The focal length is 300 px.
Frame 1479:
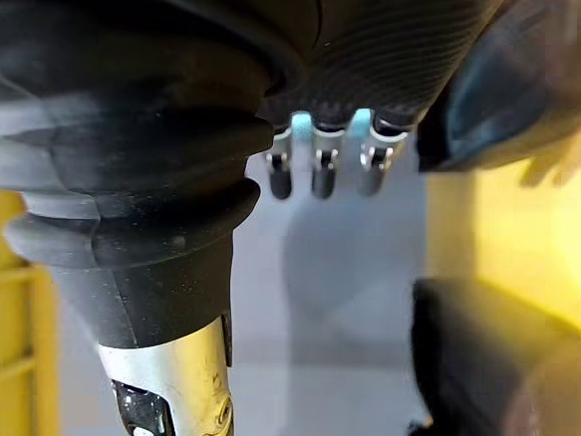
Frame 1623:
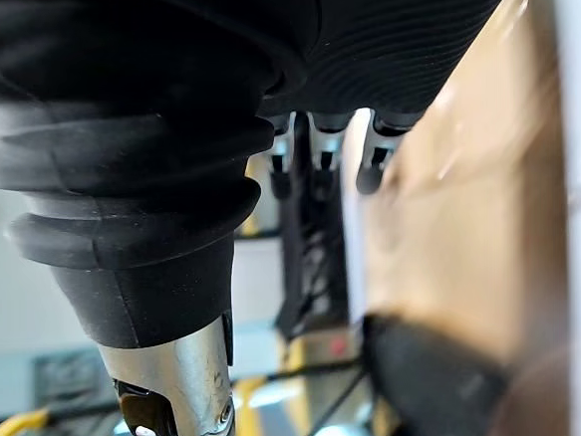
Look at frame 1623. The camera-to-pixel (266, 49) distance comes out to 5 cm.
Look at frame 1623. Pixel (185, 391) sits 8 cm from the camera.
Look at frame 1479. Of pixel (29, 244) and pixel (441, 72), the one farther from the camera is pixel (441, 72).
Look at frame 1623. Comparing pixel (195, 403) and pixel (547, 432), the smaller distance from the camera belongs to pixel (195, 403).
